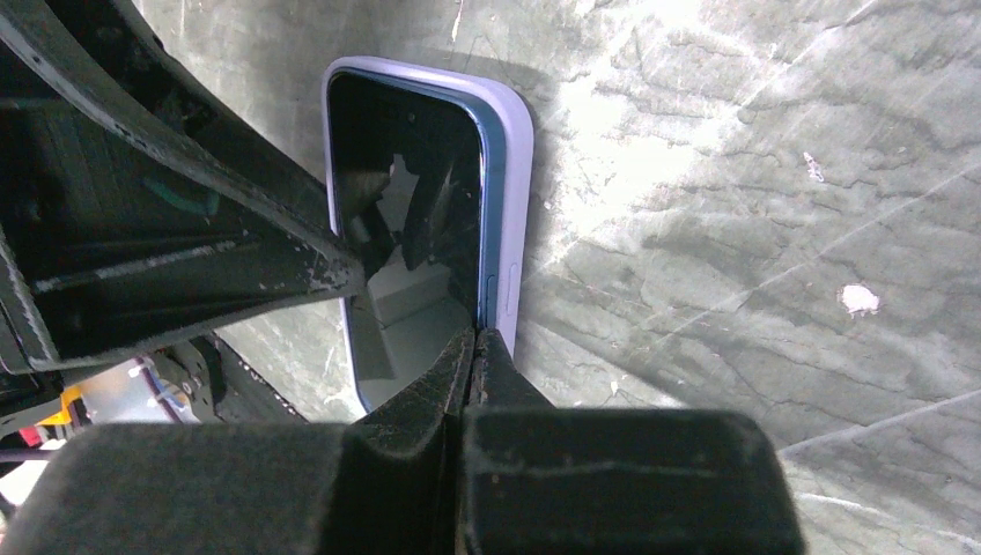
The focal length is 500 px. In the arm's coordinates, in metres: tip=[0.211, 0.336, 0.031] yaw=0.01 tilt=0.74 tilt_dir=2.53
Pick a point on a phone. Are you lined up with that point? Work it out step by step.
Phone: pixel (427, 127)
Where the gripper would land, going straight down: (518, 311)
Offset right in the picture ≈ -0.018 m
Offset up in the picture ≈ 0.059 m
Picture right, in the arm's axes = (cos(yaw), sin(yaw)) = (cos(0.01), sin(0.01)) = (1.000, 0.010)
Picture up, in the arm's axes = (-sin(yaw), cos(yaw)) = (-0.010, 1.000)
Move = offset right * picture right + offset up * picture up = -0.018 * (1.000, 0.010) + 0.059 * (-0.010, 1.000) = (-0.019, 0.059) m
Goal = tip + move = (0.211, 0.336) + (-0.019, 0.059) = (0.192, 0.395) m
Distance to move = sqrt((-0.019)^2 + 0.059^2) = 0.062 m
Lined up (within 0.02 m)? 0.062 >= 0.02, so no
